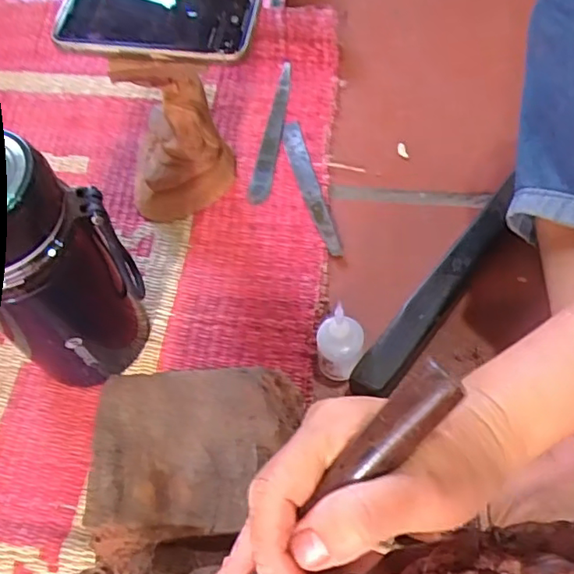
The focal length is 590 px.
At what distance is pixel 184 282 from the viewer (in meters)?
0.533

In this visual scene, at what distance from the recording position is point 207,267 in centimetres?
54.3

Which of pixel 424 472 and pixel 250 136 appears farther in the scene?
pixel 250 136

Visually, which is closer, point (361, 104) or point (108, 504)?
point (108, 504)

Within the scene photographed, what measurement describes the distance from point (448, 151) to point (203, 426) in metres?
0.393

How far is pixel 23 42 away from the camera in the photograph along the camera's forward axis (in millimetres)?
691

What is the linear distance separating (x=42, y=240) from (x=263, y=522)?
0.788 ft

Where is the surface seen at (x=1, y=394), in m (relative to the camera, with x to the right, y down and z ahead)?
(-0.237, 0.089, 0.493)

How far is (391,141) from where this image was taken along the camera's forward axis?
0.600 metres

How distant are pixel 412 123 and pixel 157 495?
0.449 metres

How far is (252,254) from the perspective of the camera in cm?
54.9

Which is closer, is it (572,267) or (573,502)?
(573,502)

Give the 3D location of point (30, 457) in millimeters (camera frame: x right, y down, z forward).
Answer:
(-202, 134, 465)

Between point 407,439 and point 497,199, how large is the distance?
35.4 cm

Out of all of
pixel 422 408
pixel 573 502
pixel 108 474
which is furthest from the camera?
pixel 108 474

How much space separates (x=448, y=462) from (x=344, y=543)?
0.050 metres

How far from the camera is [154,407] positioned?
38.2cm

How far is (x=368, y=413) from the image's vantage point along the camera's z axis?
0.233 meters

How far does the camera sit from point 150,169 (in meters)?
0.547

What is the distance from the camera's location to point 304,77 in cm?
64.9

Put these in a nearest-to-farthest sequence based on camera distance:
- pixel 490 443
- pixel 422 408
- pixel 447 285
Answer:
pixel 422 408 < pixel 490 443 < pixel 447 285

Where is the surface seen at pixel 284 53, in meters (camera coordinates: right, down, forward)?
(-0.003, -0.258, 0.655)

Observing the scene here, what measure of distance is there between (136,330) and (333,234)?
0.194 m
